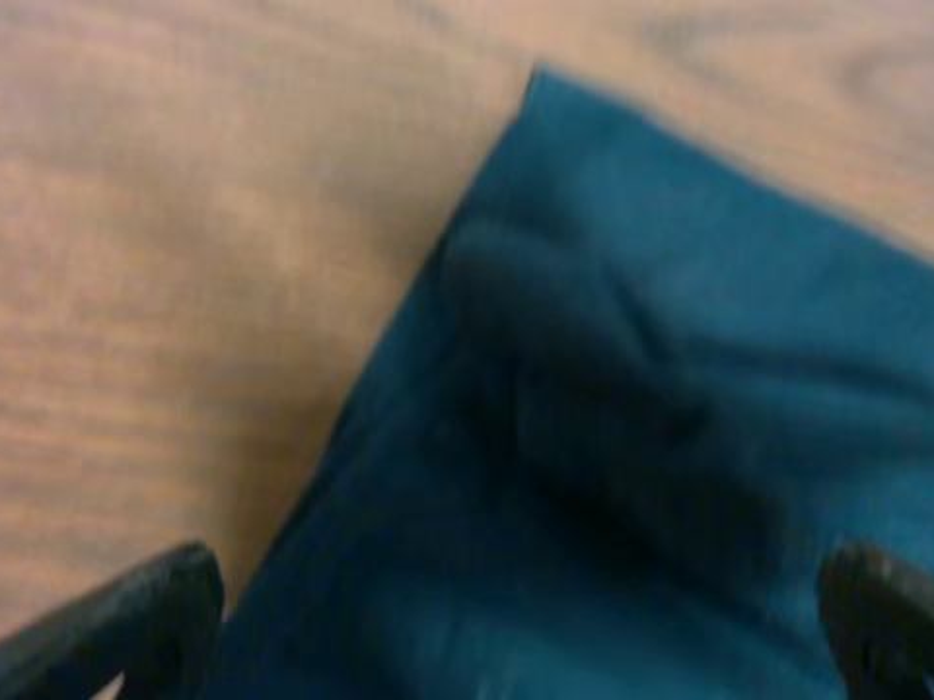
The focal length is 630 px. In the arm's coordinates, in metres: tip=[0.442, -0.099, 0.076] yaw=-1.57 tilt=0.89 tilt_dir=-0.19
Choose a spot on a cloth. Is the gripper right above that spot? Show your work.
Cloth: pixel (687, 389)
Spot straight below the gripper: (449, 595)
Error right in the picture ≈ 0.073 m
Error up in the picture ≈ 0.064 m
Picture right, in the arm's axes = (cos(yaw), sin(yaw)) = (cos(-1.57), sin(-1.57)) = (0.001, -1.000)
Picture up, in the arm's axes = (-sin(yaw), cos(yaw)) = (1.000, 0.001)
Move = error right × picture right + error up × picture up = 0.073 × (0.001, -1.000) + 0.064 × (1.000, 0.001) = (0.064, -0.073) m
Target = tip + move = (0.442, -0.099) + (0.064, -0.073) = (0.506, -0.172) m
Length of the move = √(0.064² + (-0.073)²) = 0.097 m
Lined up (within 0.02 m)? 0.097 ≥ 0.02, so no
